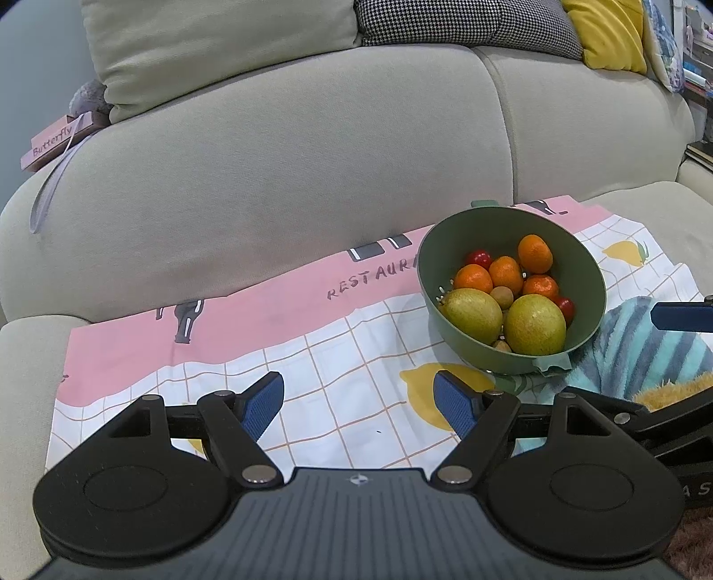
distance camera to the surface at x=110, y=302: 0.402m
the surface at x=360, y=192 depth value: 0.430m
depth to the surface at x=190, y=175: 0.369m
